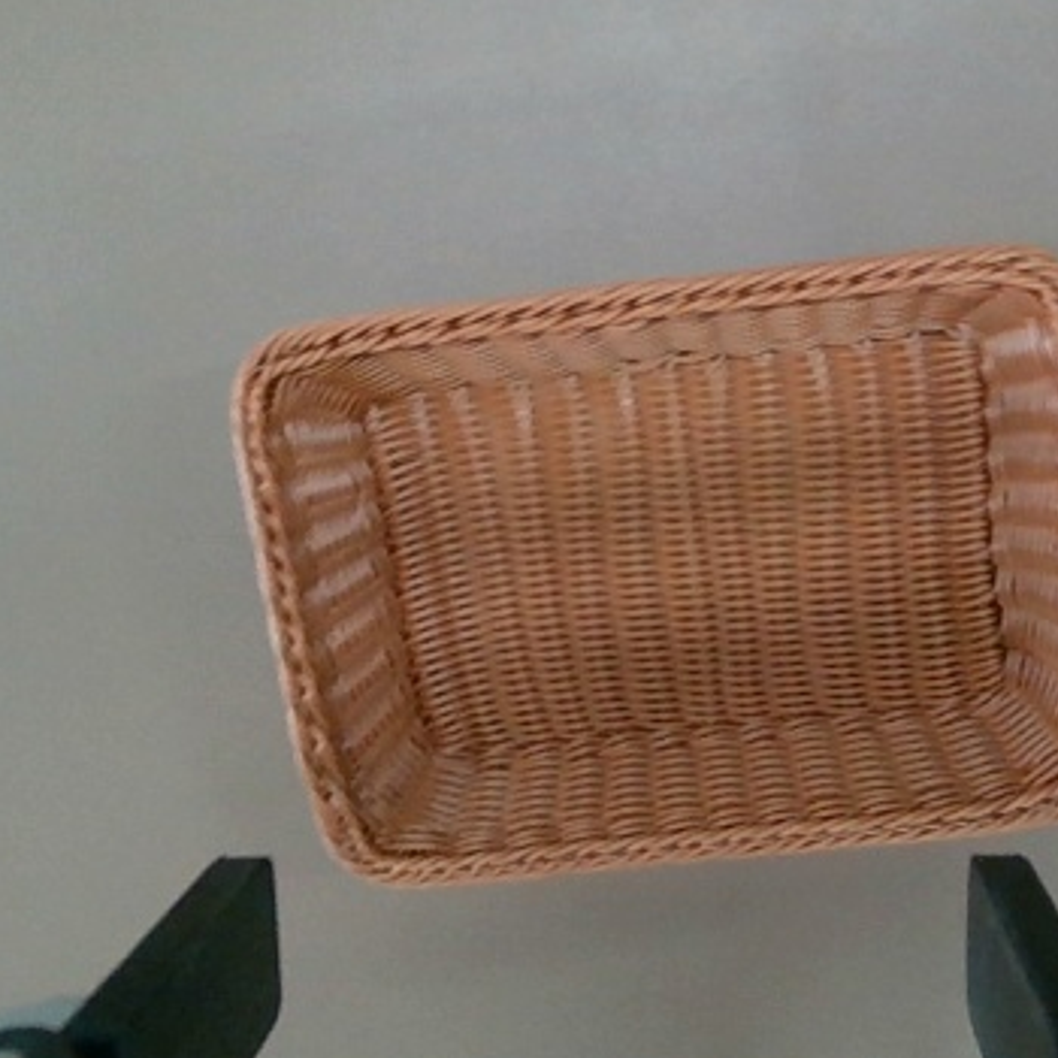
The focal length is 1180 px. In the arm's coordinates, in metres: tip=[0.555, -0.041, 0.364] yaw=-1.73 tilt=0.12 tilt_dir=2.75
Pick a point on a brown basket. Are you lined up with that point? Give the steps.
Brown basket: at (726, 563)
Where the gripper would land: (697, 411)
Offset right in the picture ≈ 0.011 m
Offset up in the picture ≈ -0.070 m
Picture right, in the arm's axes = (cos(yaw), sin(yaw)) = (cos(-1.73), sin(-1.73)) = (-0.159, -0.987)
Picture up, in the arm's axes = (-sin(yaw), cos(yaw)) = (0.987, -0.159)
Move = offset right × picture right + offset up × picture up = 0.011 × (-0.159, -0.987) + (-0.070) × (0.987, -0.159) = (-0.071, 0.000) m
New position = tip + move = (0.555, -0.041) + (-0.071, 0.000) = (0.484, -0.041) m
Distance to move = √((-0.071)² + 0.000²) = 0.071 m
Lined up (within 0.02 m)? 0.071 ≥ 0.02, so no
